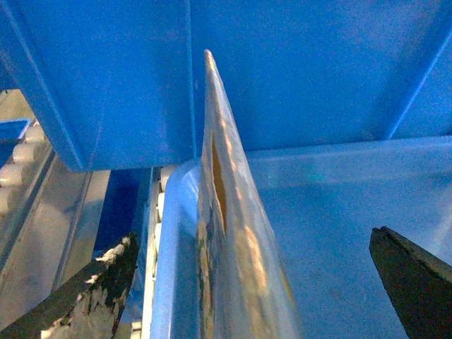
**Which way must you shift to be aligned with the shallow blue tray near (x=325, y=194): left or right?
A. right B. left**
A. right

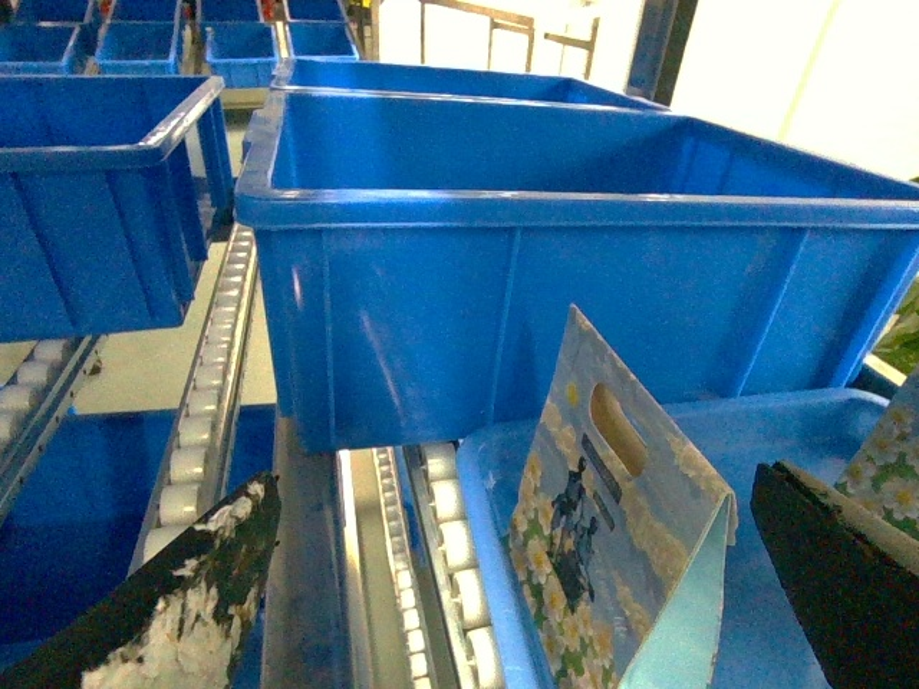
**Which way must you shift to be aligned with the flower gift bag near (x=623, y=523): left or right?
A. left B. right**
B. right

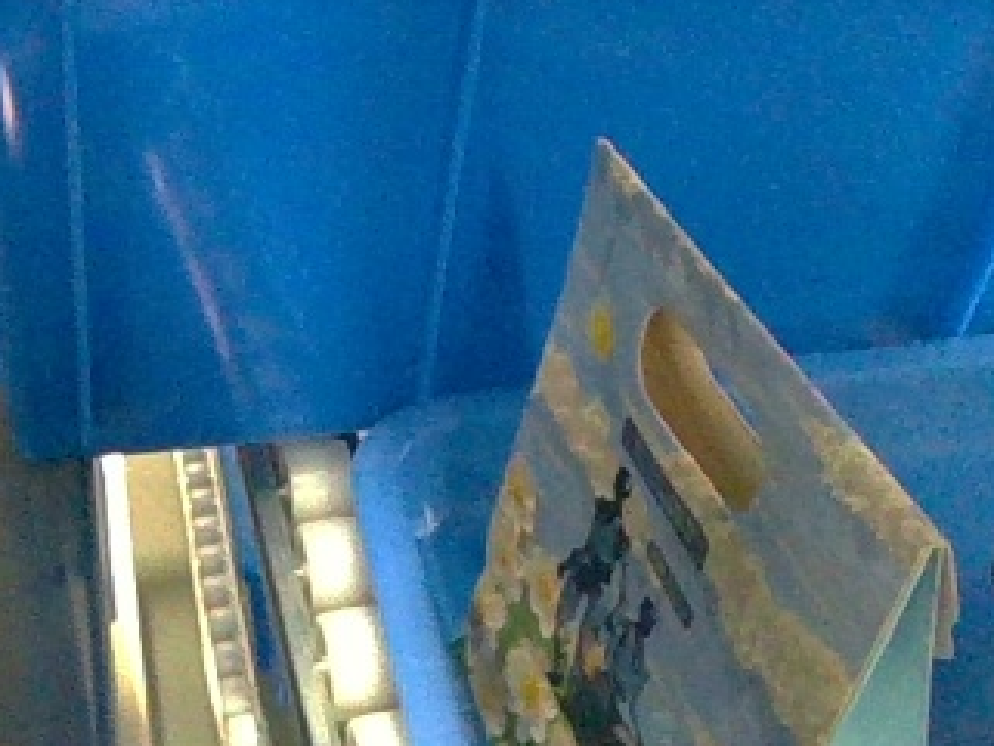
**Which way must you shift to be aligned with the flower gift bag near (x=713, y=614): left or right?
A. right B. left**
A. right

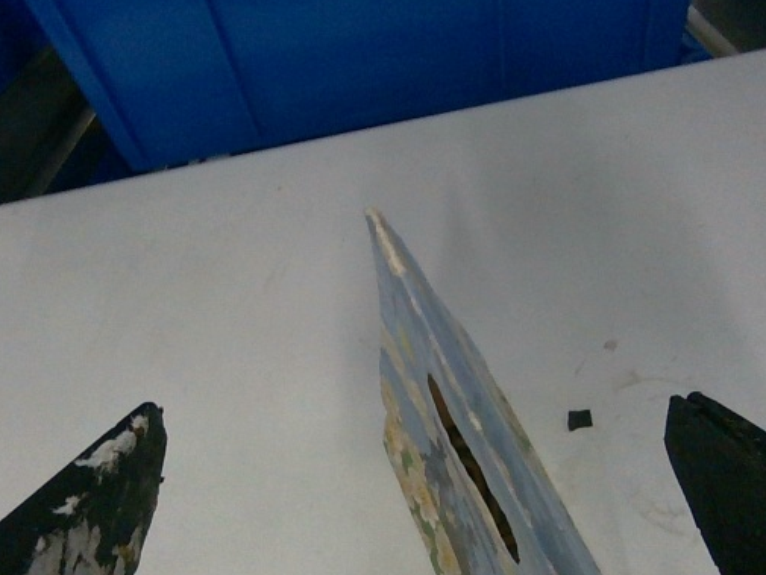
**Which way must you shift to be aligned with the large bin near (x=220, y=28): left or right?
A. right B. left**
B. left

